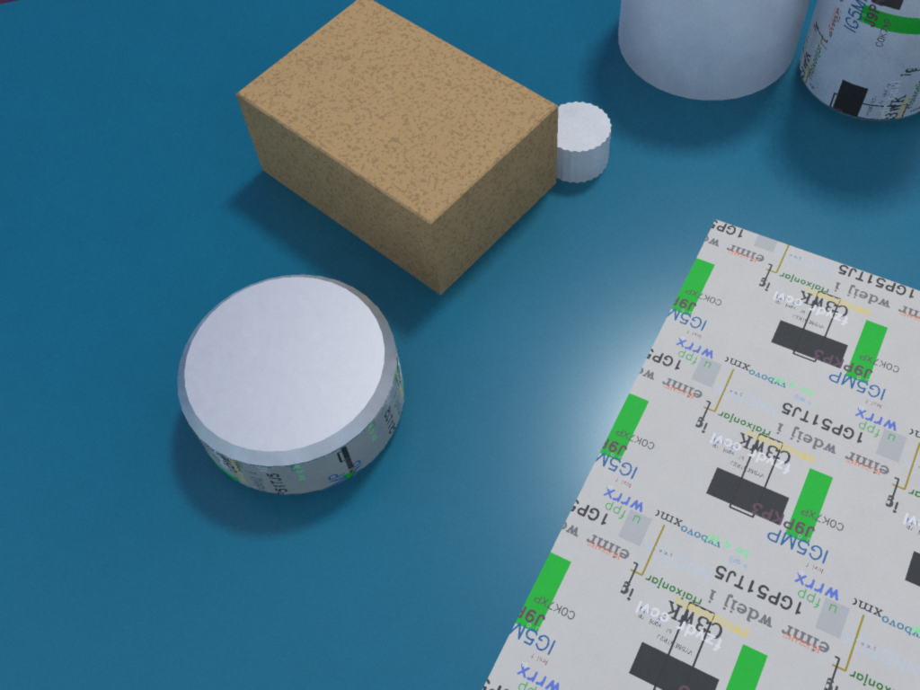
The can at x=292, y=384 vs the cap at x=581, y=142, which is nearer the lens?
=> The can.
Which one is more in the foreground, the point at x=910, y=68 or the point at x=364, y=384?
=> The point at x=364, y=384.
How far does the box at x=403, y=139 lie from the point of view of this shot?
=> 408mm.
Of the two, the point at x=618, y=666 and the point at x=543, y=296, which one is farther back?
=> The point at x=543, y=296.
